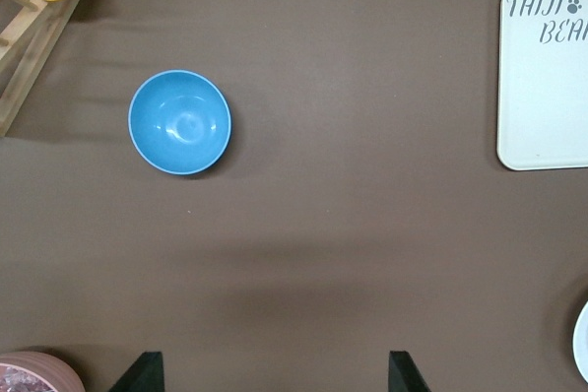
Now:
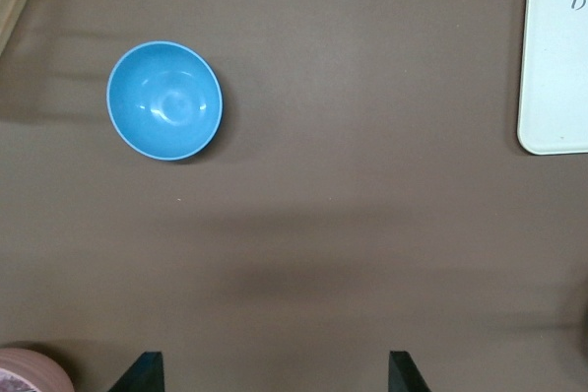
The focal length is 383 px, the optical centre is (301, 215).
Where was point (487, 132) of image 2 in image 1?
[469, 150]
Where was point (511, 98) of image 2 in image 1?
[490, 119]
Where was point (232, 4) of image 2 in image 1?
[241, 38]
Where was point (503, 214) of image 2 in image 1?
[487, 224]
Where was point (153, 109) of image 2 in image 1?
[168, 129]
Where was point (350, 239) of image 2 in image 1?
[346, 248]
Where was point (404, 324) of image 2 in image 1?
[398, 329]
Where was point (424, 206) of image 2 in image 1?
[414, 217]
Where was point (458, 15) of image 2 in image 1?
[440, 47]
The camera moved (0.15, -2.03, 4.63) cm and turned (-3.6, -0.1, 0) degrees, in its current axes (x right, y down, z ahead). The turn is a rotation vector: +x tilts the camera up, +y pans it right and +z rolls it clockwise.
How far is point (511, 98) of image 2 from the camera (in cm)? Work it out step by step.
In image 1: (490, 119)
Lens distortion: small
Without the rotation = (490, 119) rotated by (3.6, 0.1, 0) degrees = (494, 93)
Disparity in x = 494 − 511 = -17 px
Pixels from centre = 494 − 301 = 193 px
Depth = (focal length × move right − pixels from centre × move ahead) ÷ disparity = (383 × 0.15 − 193 × 4.63) ÷ (-17) = (57.45 − 893.59) ÷ (-17) = -836.14 ÷ (-17) = 49.2 cm
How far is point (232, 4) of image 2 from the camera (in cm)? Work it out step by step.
In image 1: (241, 38)
Lens distortion: small
Without the rotation = (241, 38) rotated by (3.6, 0.1, 0) degrees = (240, 8)
Disparity in x = 240 − 232 = 8 px, too small to triangulate
Depth ≈ 46.9 cm
